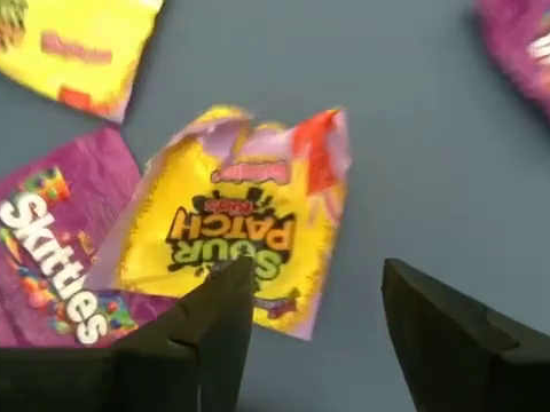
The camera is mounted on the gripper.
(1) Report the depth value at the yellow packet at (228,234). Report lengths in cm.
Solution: 11.3
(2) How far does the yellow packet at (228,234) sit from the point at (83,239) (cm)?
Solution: 5.6
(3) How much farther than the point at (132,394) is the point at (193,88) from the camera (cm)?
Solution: 9.9
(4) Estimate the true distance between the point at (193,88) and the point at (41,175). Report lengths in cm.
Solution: 6.2
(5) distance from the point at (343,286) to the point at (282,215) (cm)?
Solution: 3.8
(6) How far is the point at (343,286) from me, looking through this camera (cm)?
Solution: 13.1
